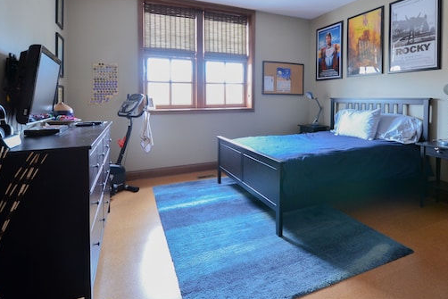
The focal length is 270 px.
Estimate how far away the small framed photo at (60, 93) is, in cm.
324.4
